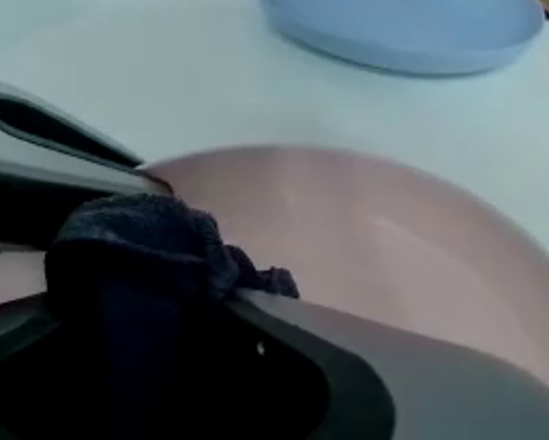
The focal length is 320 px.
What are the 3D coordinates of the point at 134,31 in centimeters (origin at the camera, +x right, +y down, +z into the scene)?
(-13.5, -19.1, 27.1)

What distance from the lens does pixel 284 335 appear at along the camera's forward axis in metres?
0.08

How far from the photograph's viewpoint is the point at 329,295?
0.14 m

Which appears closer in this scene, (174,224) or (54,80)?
(174,224)

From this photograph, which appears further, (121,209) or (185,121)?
(185,121)

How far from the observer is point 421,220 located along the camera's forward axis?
152 mm

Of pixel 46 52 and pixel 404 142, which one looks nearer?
pixel 404 142

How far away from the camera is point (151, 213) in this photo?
9.1 cm

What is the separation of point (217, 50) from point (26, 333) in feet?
0.82

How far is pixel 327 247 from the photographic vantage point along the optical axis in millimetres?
150

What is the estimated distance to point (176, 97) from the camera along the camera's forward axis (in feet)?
0.70

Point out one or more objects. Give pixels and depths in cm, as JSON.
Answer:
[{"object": "blue plate", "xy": [402, 3], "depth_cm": 27.9}, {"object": "bunched dark blue cloth", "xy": [131, 273], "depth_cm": 8.3}]

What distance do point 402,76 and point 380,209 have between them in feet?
0.39

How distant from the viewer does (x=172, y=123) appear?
20.0cm

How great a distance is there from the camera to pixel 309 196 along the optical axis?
0.15 meters

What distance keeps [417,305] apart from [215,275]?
88 millimetres

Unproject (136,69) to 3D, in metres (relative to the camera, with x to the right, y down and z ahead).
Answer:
(-0.111, -0.124, 0.233)

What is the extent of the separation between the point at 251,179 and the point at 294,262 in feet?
0.13
